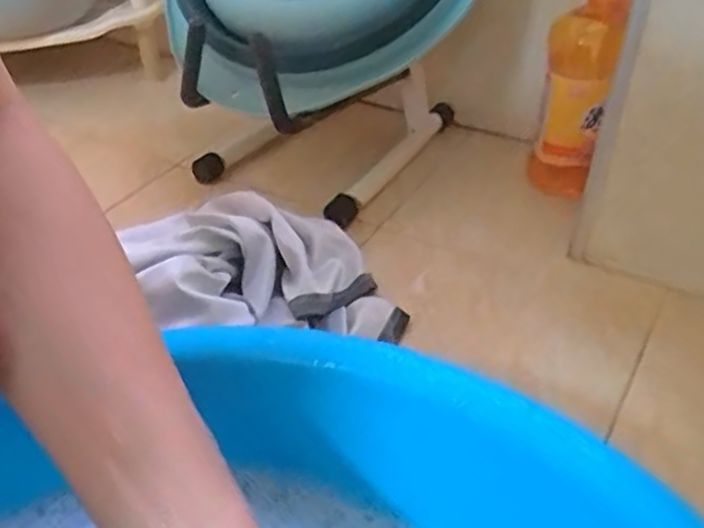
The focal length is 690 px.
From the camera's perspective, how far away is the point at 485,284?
0.698 meters

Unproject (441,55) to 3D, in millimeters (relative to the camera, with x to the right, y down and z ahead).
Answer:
(117, -271, 925)

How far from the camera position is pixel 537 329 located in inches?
25.36

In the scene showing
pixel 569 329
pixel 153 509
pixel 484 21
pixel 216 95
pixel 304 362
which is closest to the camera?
pixel 153 509

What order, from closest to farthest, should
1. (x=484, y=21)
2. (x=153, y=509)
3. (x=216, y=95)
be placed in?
(x=153, y=509) → (x=216, y=95) → (x=484, y=21)

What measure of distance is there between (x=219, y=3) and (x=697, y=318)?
1.901 ft

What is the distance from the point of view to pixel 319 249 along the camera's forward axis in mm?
670

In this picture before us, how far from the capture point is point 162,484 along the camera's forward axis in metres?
0.267

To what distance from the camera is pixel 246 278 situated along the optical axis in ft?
2.019

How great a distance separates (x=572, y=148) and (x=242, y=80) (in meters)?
0.371

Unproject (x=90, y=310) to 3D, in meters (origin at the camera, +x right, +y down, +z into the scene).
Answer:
(-0.108, 0.020, 0.278)

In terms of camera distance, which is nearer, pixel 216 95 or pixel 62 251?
pixel 62 251

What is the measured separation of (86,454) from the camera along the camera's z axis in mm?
269

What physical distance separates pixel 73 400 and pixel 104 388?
0.013 m

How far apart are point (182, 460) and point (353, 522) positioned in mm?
156

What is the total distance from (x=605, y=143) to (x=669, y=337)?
19.4 cm

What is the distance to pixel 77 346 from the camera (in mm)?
273

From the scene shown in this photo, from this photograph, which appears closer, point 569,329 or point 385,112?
point 569,329

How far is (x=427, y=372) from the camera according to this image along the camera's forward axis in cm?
35.7

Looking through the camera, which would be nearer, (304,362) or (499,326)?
(304,362)

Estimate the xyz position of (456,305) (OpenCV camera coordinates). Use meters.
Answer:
(0.102, 0.042, 0.672)

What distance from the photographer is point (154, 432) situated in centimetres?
27.1

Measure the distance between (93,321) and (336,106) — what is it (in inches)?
20.20
